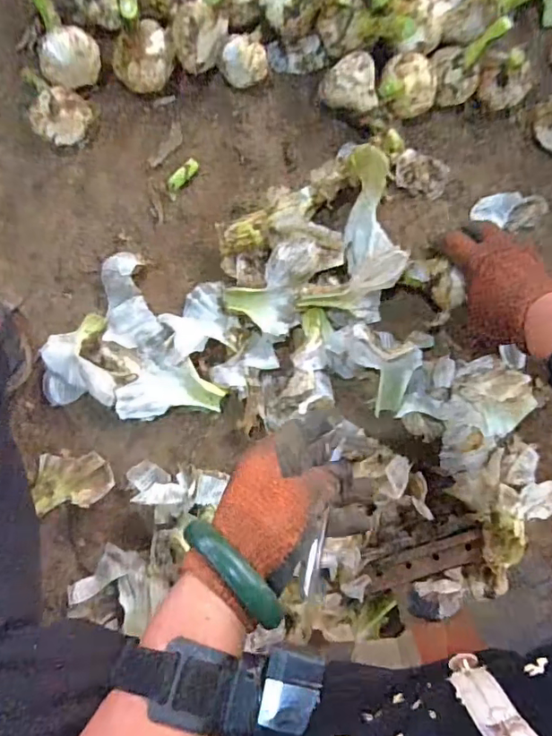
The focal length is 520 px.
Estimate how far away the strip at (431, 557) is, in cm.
52.8
